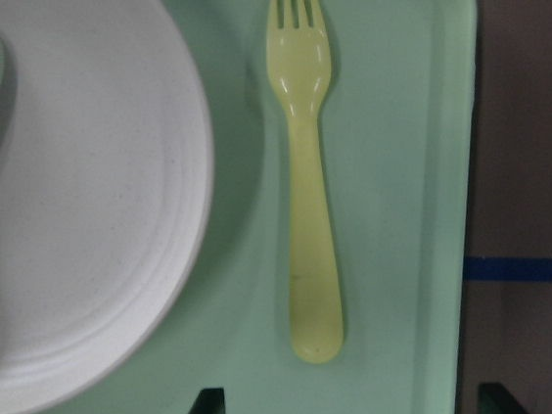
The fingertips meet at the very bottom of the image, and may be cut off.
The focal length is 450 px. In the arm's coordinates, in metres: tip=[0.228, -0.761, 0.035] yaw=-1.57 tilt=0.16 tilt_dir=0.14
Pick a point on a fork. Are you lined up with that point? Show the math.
Fork: pixel (310, 196)
Spot straight below the gripper: (346, 376)
Error right in the image ≈ -0.012 m
Error up in the image ≈ 0.077 m
Image right, in the arm's axes = (cos(yaw), sin(yaw)) = (cos(-1.57), sin(-1.57)) = (0.001, -1.000)
Image up, in the arm's axes = (-sin(yaw), cos(yaw)) = (1.000, 0.001)
Move = error right × image right + error up × image up = -0.012 × (0.001, -1.000) + 0.077 × (1.000, 0.001) = (0.077, 0.012) m
New position = tip + move = (0.228, -0.761) + (0.077, 0.012) = (0.305, -0.749) m
Length of the move = √(0.077² + 0.012²) = 0.078 m
Lined up (within 0.02 m)? 0.078 ≥ 0.02, so no
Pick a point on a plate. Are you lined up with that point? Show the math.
Plate: pixel (87, 196)
Spot straight below the gripper: (346, 376)
Error right in the image ≈ -0.108 m
Error up in the image ≈ 0.080 m
Image right, in the arm's axes = (cos(yaw), sin(yaw)) = (cos(-1.57), sin(-1.57)) = (0.001, -1.000)
Image up, in the arm's axes = (-sin(yaw), cos(yaw)) = (1.000, 0.001)
Move = error right × image right + error up × image up = -0.108 × (0.001, -1.000) + 0.080 × (1.000, 0.001) = (0.080, 0.108) m
New position = tip + move = (0.228, -0.761) + (0.080, 0.108) = (0.308, -0.653) m
Length of the move = √(0.080² + 0.108²) = 0.134 m
Lined up (within 0.02 m)? 0.134 ≥ 0.02, so no
